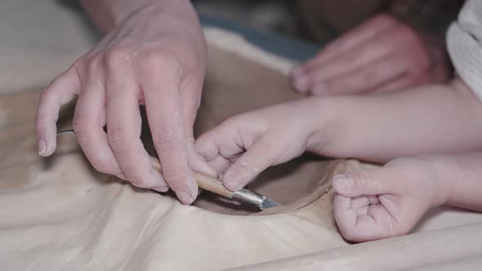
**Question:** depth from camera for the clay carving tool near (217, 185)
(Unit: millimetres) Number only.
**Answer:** 601

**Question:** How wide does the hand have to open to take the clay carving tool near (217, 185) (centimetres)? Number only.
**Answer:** 1.0

